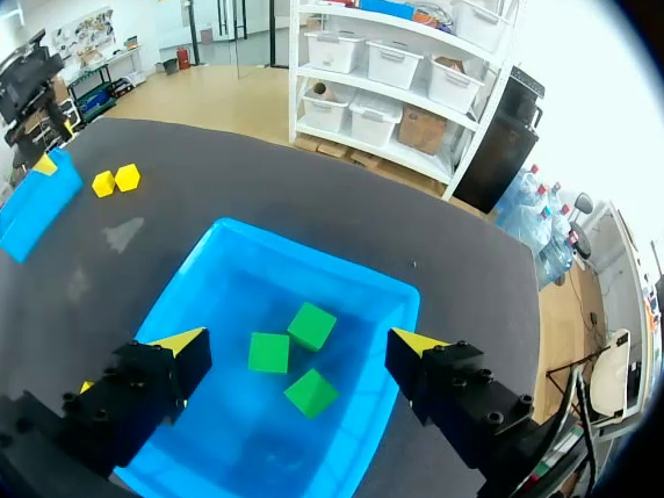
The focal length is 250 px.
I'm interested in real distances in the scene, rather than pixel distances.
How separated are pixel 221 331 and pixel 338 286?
0.374 feet

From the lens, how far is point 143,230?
0.814 ft

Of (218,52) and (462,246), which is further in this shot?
(218,52)

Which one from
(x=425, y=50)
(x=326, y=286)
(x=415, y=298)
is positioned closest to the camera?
(x=415, y=298)

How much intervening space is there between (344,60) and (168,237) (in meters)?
1.288

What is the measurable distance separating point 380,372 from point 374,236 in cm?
16.2

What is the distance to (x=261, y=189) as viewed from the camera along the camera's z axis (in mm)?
306

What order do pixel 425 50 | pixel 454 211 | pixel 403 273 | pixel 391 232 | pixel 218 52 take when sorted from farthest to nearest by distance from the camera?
1. pixel 218 52
2. pixel 425 50
3. pixel 454 211
4. pixel 391 232
5. pixel 403 273

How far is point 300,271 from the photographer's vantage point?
19.1 cm

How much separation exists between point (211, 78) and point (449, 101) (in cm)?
285.3

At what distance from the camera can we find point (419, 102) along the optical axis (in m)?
1.058

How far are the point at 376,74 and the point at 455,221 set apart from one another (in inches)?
45.29

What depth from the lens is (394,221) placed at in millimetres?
304

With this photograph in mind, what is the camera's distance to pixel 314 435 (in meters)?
0.159

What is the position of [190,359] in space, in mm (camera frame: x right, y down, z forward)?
(-58, 47, 83)

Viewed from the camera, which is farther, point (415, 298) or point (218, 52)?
point (218, 52)

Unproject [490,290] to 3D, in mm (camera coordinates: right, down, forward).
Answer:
(205, 53, 266)

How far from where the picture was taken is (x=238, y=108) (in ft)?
5.975

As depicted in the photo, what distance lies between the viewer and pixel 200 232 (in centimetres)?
25.8

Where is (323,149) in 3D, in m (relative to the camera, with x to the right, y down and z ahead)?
(-0.048, -0.653, 1.516)

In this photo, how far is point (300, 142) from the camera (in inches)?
60.76

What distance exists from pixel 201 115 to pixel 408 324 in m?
2.332

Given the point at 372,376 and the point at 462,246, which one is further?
the point at 462,246
